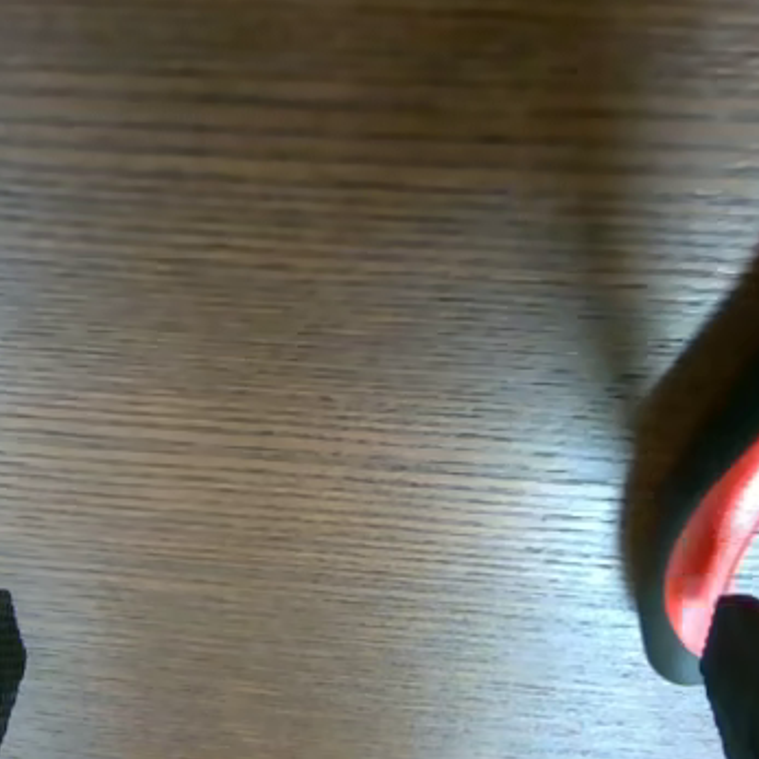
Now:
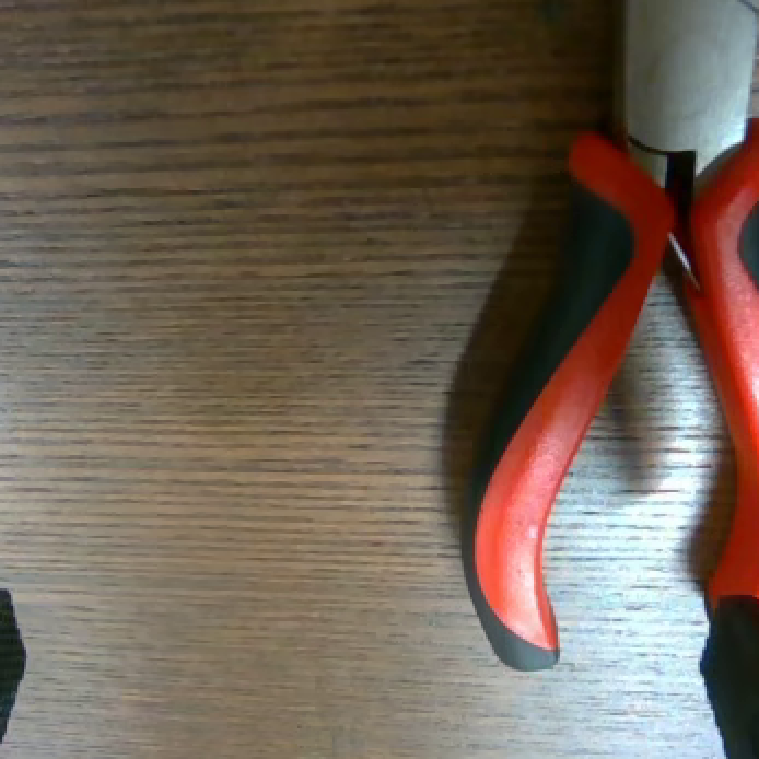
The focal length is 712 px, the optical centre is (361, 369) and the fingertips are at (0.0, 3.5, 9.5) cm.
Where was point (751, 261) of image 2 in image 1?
out of view
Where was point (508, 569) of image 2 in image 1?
[698, 584]
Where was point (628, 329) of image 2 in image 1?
out of view
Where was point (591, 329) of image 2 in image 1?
out of view
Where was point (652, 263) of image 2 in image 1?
out of view
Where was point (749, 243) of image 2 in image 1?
out of view
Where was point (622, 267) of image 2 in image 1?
out of view
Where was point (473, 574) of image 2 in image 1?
[652, 587]
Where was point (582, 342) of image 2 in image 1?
out of view
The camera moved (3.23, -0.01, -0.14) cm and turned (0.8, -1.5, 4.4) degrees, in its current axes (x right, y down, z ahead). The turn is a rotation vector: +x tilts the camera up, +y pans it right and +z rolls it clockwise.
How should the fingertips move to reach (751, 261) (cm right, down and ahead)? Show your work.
Match in image 1: out of view, so can't triangulate
Depth by eye ≈ 7.7 cm
Right of the camera = (x − centre x) × depth ÷ focal length = (751 − 361) × 7.7 ÷ 712 = 4.2 cm
Down from the camera = (y − centre y) × depth ÷ focal length = (261 − 369) × 7.7 ÷ 712 = -1.2 cm
Offset = (right, down, depth) − fingertips = (4.2, -1.2, 7.7) − (0.0, 3.5, 9.5) = (4.2, -4.7, -1.8) cm
Between the fingers? no
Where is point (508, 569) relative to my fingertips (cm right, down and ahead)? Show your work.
Match in image 1: (698, 584)
Lens distortion: small
Without the rotation = (698, 584) rotated by (-0.8, 1.5, -4.4) degrees = (739, 570)
Shift in x = 739 − 508 = 231 px
Pixels from centre = 739 − 361 = 378 px
Depth = (focal length × move right − pixels from centre × move ahead) ÷ shift = (712 × 3.23 − 378 × (-0.14)) ÷ 231 = (2299.76 − (-52.92)) ÷ 231 = 2352.68 ÷ 231 = 10.2 cm
Right of the camera = (x − centre x) × depth ÷ focal length = (508 − 361) × 10.2 ÷ 712 = 2.1 cm
Down from the camera = (y − centre y) × depth ÷ focal length = (569 − 369) × 10.2 ÷ 712 = 2.9 cm
Offset = (right, down, depth) − fingertips = (2.1, 2.9, 10.2) − (0.0, 3.5, 9.5) = (2.1, -0.6, 0.7) cm
Between the fingers? maybe
